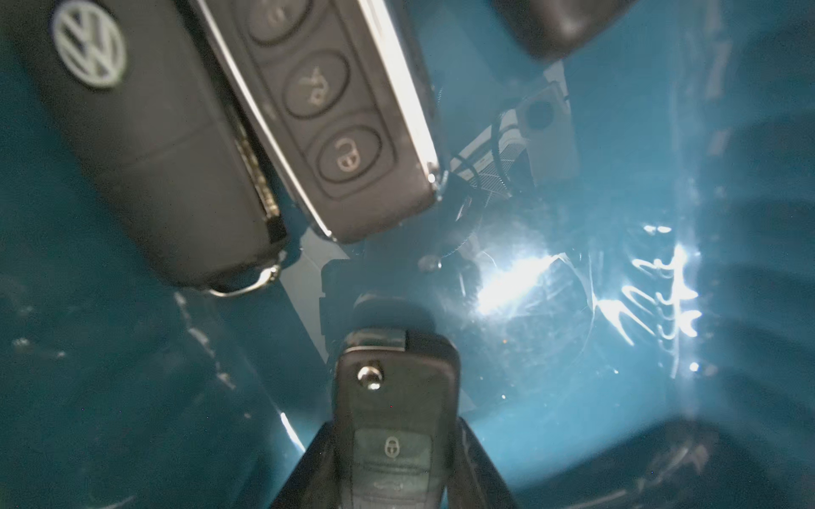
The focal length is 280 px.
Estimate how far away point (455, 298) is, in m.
0.082
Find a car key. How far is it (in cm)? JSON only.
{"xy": [397, 368], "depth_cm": 7.1}
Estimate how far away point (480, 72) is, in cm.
6.1
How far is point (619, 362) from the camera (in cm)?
8.8
